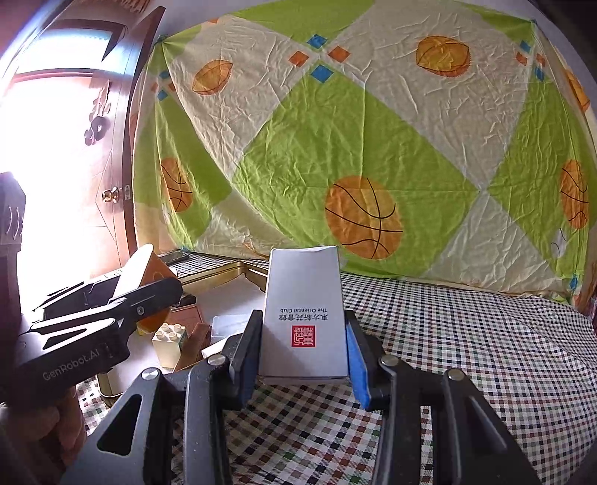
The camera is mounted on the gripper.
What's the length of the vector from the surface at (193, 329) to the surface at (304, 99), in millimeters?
460 mm.

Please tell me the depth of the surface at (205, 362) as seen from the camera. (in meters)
0.073 m.

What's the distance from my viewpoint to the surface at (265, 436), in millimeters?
145 mm.

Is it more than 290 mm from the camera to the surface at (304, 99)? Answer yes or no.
Yes.

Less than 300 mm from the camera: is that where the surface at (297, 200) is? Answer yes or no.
No.

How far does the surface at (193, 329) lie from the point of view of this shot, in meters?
0.251 m.

